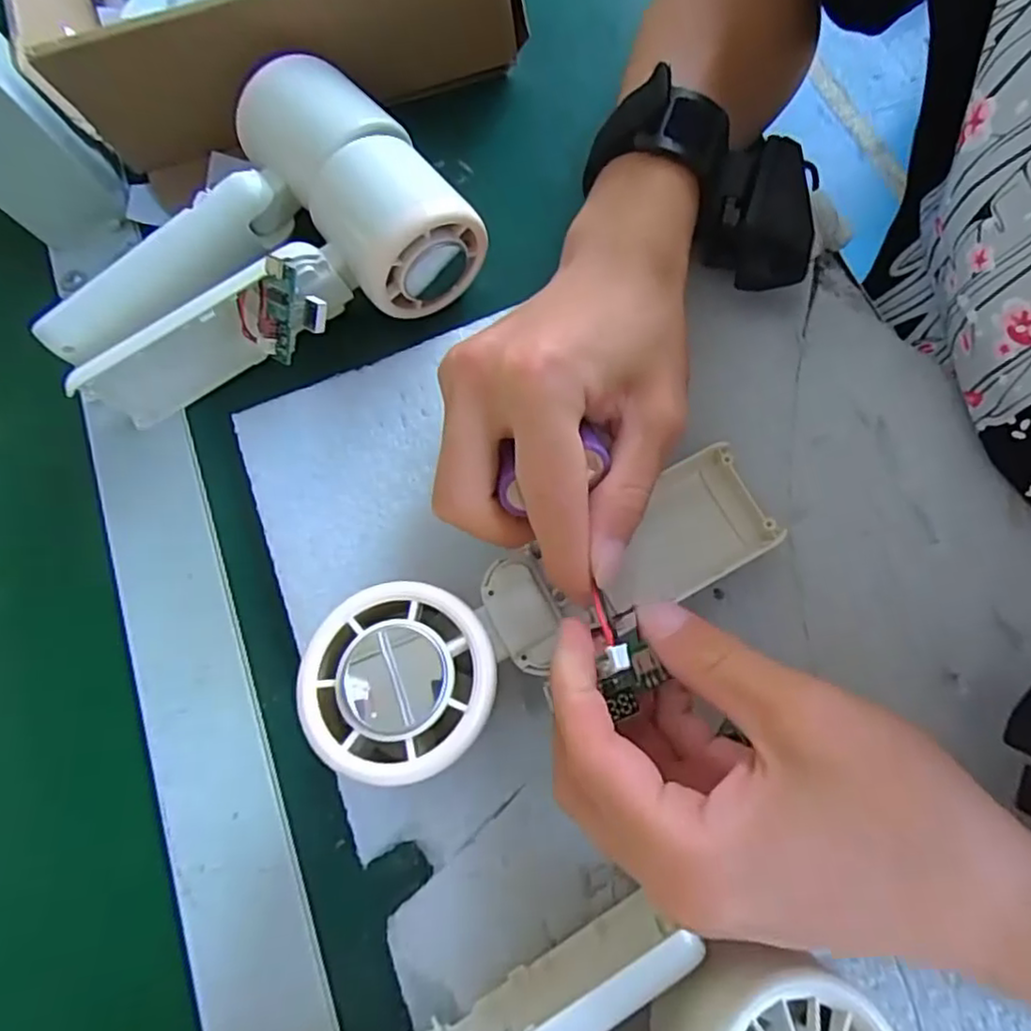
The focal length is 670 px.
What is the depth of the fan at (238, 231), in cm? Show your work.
Edge pixels: (401, 125), (138, 428)
Real size ~ 16.5 cm
Size in the image = sqrt((401 - 138)**2 + (428 - 125)**2) = 401 px
Distance = focal length * real size / size in the image = 670 * 16.5 / 401 = 27.6 cm
